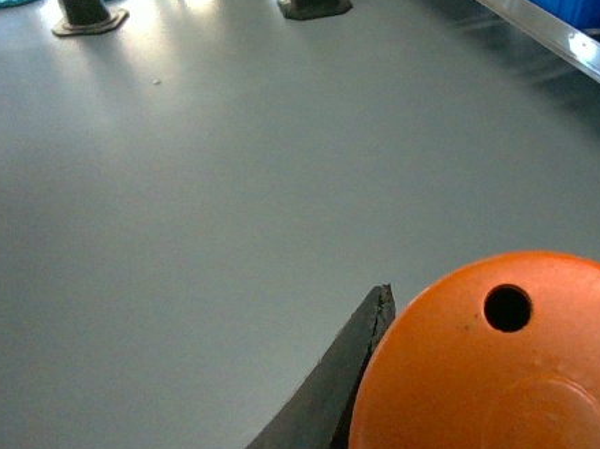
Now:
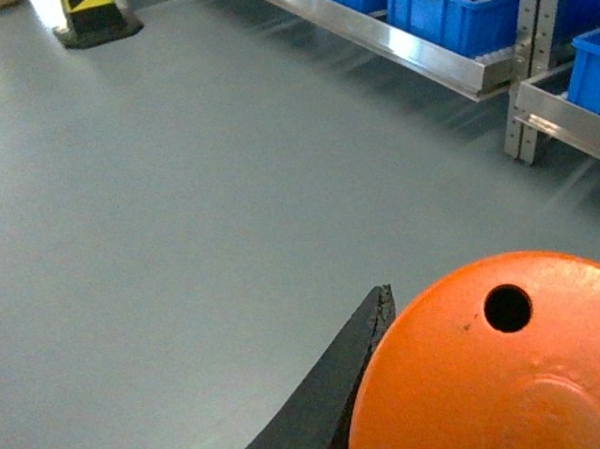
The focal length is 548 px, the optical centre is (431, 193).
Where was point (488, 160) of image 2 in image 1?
out of view
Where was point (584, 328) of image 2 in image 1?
moved
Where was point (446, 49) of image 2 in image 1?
out of view
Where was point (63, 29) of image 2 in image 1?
[286, 0]
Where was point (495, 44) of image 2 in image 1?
out of view
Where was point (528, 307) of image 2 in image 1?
on the gripper
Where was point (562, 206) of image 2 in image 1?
out of view
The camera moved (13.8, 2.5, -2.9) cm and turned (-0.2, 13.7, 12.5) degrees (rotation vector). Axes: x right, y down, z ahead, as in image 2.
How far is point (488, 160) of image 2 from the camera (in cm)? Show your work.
In image 1: out of view, so can't triangulate
Depth by eye ≈ 175.7 cm
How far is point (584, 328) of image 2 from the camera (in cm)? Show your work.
In image 1: it moved, so can't triangulate
Depth by eye ≈ 6.7 cm
